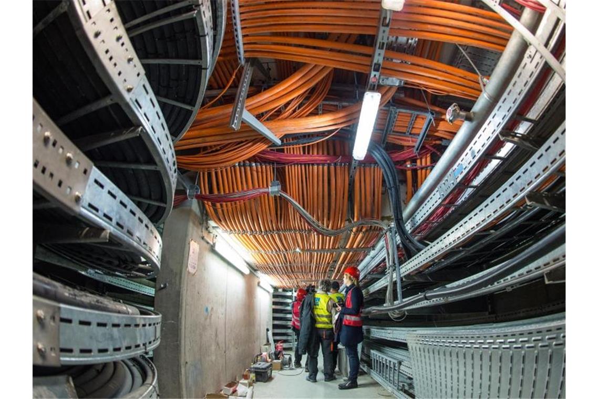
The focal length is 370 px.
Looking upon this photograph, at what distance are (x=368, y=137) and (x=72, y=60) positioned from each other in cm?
180

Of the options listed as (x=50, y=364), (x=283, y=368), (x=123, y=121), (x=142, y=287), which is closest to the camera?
(x=50, y=364)

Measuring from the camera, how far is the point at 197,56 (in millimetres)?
1347

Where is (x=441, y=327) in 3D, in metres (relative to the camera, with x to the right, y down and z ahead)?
(1.12, 1.01, 2.90)

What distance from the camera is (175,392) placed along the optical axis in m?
2.84

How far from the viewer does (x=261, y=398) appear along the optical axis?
361 centimetres

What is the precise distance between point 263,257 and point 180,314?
2.66 metres

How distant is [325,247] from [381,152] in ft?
6.97

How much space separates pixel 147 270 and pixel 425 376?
1.75 m

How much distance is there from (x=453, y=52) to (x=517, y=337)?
5.88 ft

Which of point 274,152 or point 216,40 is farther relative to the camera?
point 274,152

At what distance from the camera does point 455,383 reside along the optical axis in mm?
1857

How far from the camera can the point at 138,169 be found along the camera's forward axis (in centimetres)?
138

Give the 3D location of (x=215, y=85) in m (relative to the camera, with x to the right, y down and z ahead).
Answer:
(-0.60, -0.81, 2.61)

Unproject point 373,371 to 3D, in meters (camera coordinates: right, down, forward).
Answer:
(0.82, 1.89, 4.03)

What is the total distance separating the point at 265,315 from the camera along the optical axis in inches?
372

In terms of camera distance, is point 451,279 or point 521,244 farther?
point 451,279

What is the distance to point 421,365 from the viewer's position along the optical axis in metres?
2.35

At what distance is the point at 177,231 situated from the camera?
3152 mm

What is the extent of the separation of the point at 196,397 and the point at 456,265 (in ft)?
8.14

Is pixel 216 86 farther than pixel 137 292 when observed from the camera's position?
No

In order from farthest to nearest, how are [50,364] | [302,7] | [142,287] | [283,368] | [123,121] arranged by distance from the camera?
[283,368]
[142,287]
[302,7]
[123,121]
[50,364]

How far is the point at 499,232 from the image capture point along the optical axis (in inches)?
67.4
